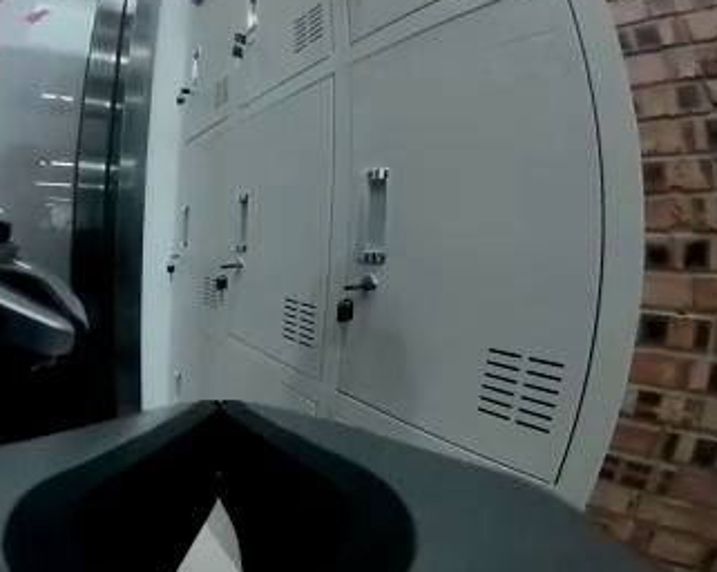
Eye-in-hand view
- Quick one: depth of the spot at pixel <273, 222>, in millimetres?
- Around 520 mm.
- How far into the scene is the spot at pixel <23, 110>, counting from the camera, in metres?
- Around 0.591 m.
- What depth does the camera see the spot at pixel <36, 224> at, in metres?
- Around 0.674 m.
